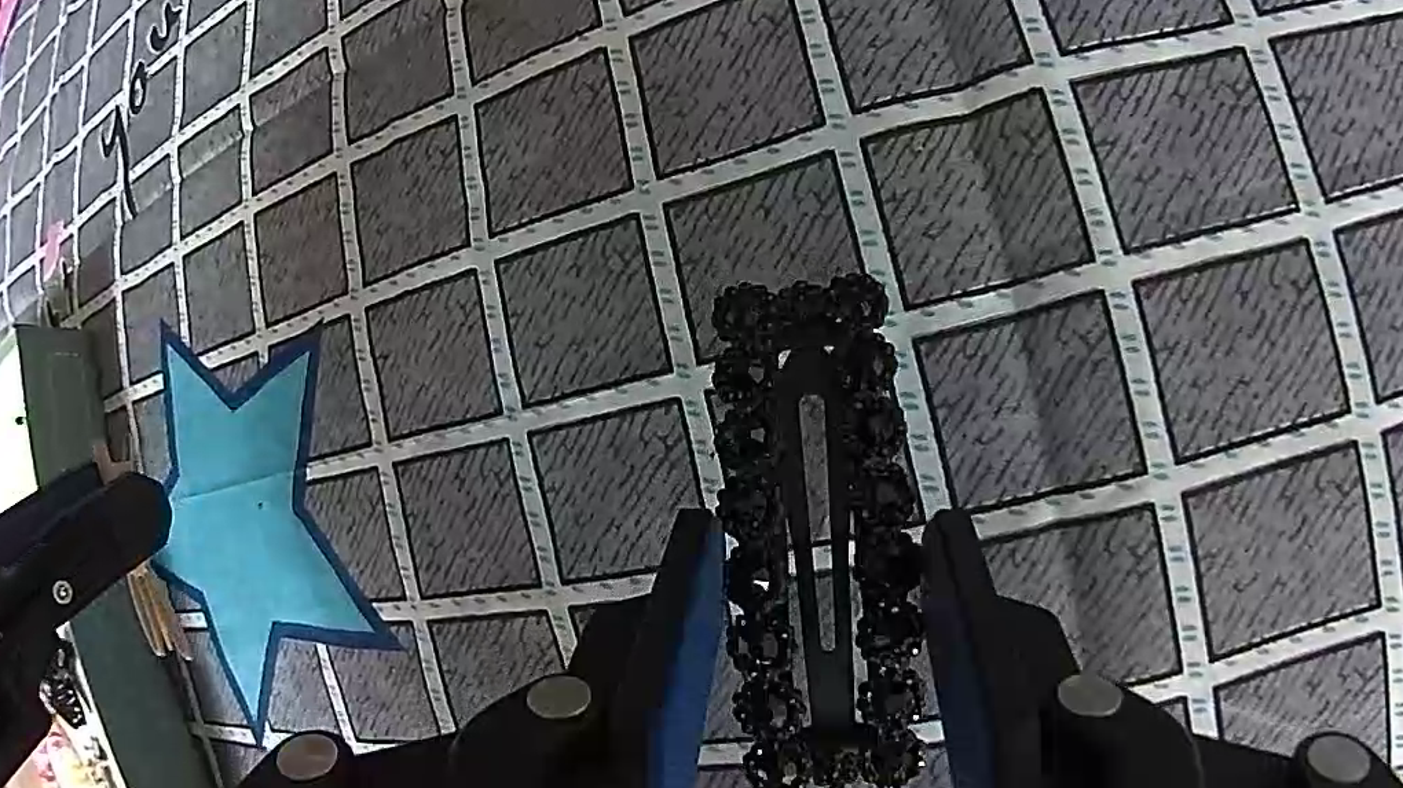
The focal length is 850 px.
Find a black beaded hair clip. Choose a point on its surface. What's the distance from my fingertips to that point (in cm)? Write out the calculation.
Where the fingertips would meet: pixel (824, 561), depth ≈ 12.9 cm
Black beaded hair clip: pixel (806, 365), depth ≈ 12.5 cm
Ahead = object depth - fingertip depth = 12.5 - 12.9 = -0.4 cm
Right of the fingertips ≈ -0.3 cm
Down from the fingertips ≈ -3.1 cm
Distance = sqrt(ahead^2 + right^2 + down^2) = sqrt((-0.4)^2 + (-0.3)^2 + (-3.1)^2) = 3.1 cm
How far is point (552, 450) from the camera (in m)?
0.174
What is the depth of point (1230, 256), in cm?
14.3
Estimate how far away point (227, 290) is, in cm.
20.6
